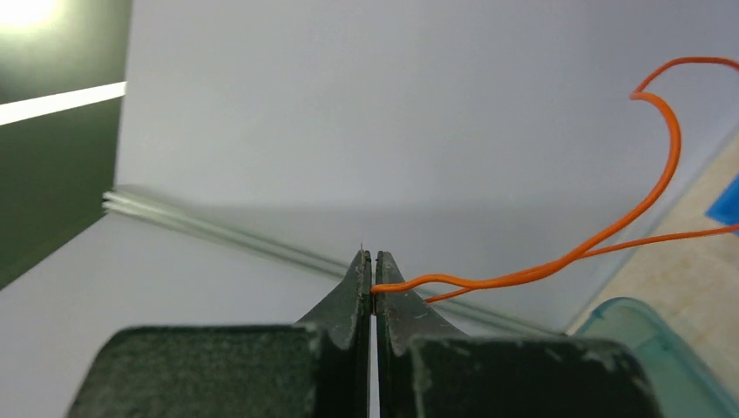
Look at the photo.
> What's the 3D distance pixel x=225, y=124 to pixel x=197, y=242?
25.2 centimetres.
> Where along the depth axis is pixel x=274, y=91, counting from the camera?
62.8 centimetres.
> Pixel x=197, y=242 is it farther from camera than pixel x=691, y=67?
Yes.
> What's the camera's distance to pixel x=462, y=157?
66.6 centimetres.
